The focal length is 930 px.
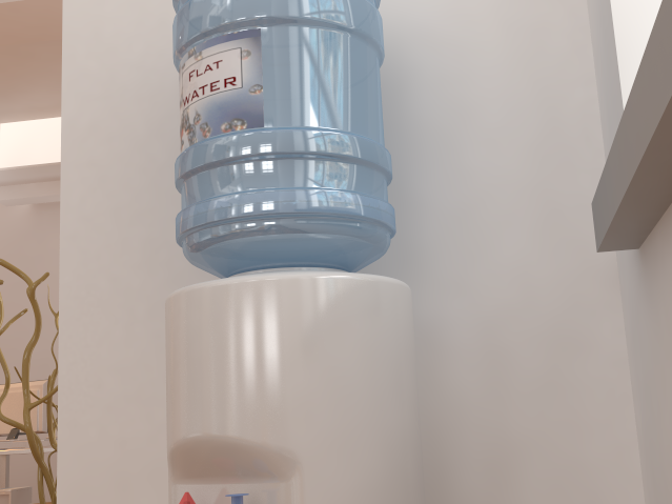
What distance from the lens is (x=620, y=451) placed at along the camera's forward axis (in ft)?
5.53

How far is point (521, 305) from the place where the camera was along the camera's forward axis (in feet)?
5.79

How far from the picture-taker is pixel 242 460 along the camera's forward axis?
1365 mm

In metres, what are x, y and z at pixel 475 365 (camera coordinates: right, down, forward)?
(0.26, 0.21, 1.76)

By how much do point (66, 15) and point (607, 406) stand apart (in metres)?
1.40

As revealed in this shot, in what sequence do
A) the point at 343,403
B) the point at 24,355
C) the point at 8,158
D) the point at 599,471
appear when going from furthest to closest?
the point at 8,158, the point at 24,355, the point at 599,471, the point at 343,403

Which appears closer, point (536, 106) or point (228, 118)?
point (228, 118)

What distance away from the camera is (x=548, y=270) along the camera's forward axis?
5.80ft

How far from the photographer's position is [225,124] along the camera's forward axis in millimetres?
1483

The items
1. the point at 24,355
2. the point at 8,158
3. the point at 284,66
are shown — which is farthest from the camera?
the point at 8,158

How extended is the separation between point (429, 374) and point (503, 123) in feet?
1.68

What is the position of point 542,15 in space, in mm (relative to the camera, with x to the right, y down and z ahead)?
(416, -478, 1861)

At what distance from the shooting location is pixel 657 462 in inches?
57.7

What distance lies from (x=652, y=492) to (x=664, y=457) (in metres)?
0.18

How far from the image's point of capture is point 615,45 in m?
1.51

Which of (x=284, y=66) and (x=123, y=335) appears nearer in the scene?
(x=284, y=66)

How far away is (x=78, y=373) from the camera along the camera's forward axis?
1904 millimetres

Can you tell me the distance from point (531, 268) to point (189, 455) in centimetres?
74

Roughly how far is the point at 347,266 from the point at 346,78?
309 millimetres

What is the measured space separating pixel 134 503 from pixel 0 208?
7.93 metres

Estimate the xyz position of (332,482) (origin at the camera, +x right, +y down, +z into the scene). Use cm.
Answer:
(0, 33, 134)

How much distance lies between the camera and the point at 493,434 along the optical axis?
1732mm
